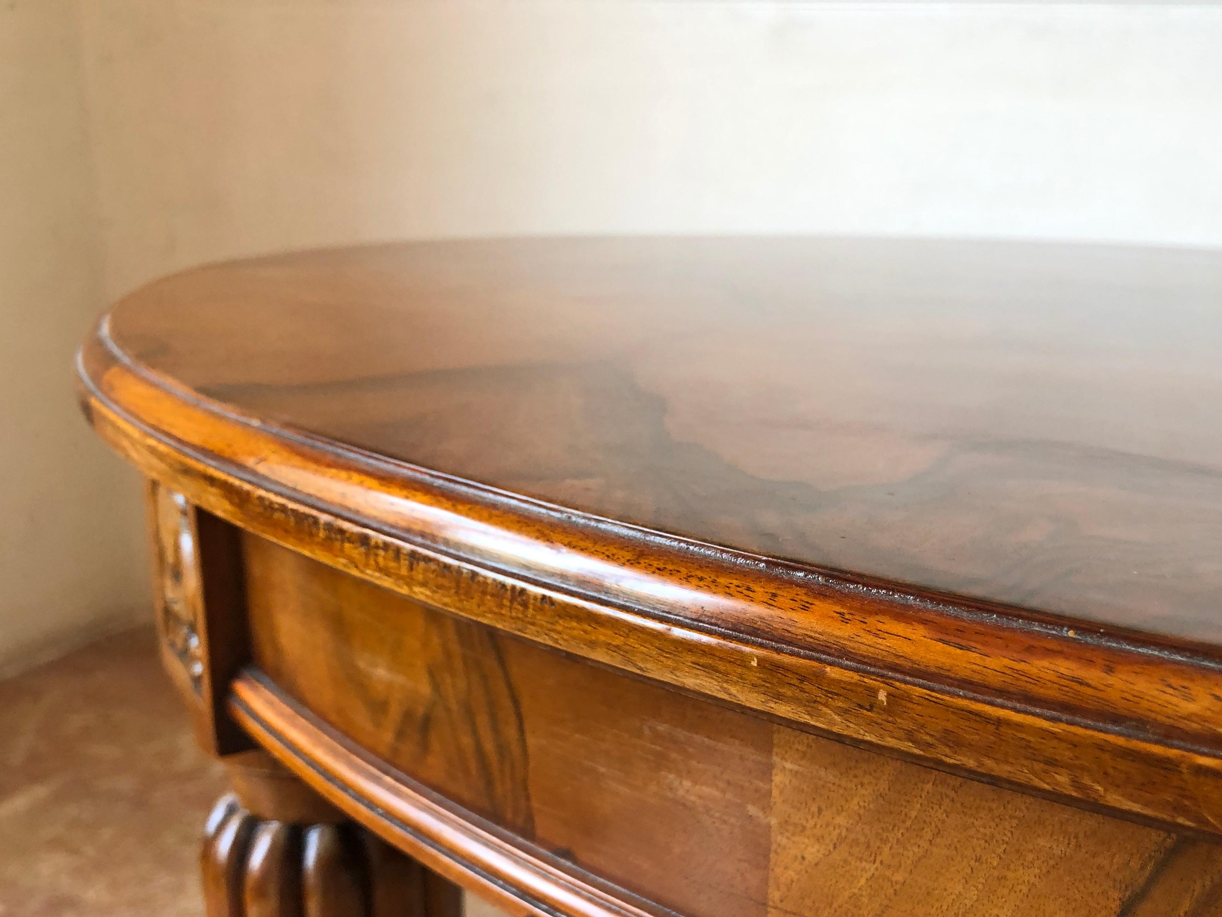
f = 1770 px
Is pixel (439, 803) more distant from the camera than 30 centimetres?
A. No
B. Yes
B
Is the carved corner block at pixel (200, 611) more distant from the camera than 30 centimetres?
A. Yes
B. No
A
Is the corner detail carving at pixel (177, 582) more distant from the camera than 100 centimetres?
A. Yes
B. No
B
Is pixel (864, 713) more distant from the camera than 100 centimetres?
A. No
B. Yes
A
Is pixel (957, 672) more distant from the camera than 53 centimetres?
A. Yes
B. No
B
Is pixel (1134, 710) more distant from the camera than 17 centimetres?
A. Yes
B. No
A
